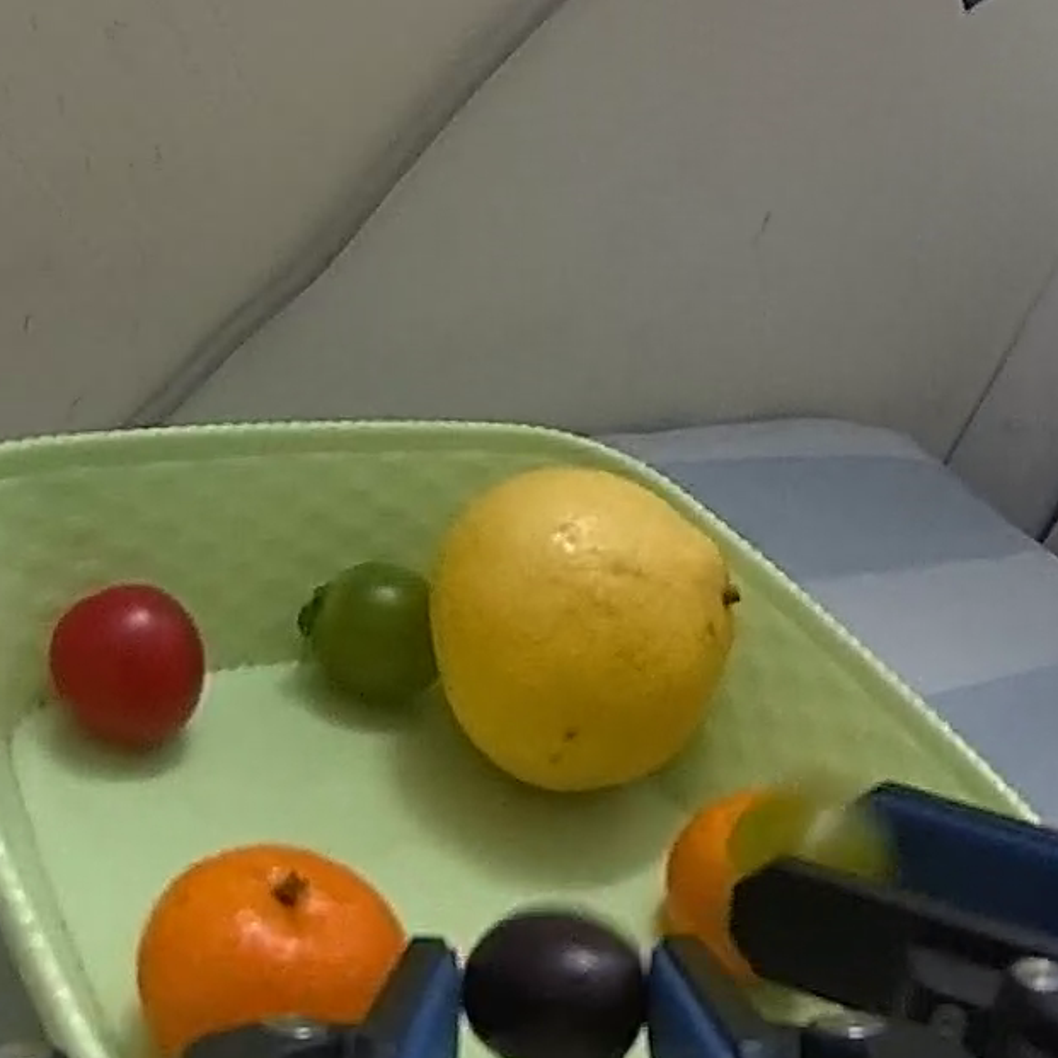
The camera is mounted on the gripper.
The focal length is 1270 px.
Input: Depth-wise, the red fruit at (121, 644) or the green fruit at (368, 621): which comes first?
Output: The red fruit
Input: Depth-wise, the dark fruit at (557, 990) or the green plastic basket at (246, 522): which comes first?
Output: The dark fruit
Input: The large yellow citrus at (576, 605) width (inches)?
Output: 2.3 in
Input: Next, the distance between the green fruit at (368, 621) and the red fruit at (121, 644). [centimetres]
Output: 5.6 cm
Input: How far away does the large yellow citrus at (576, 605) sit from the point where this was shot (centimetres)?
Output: 23.3 cm
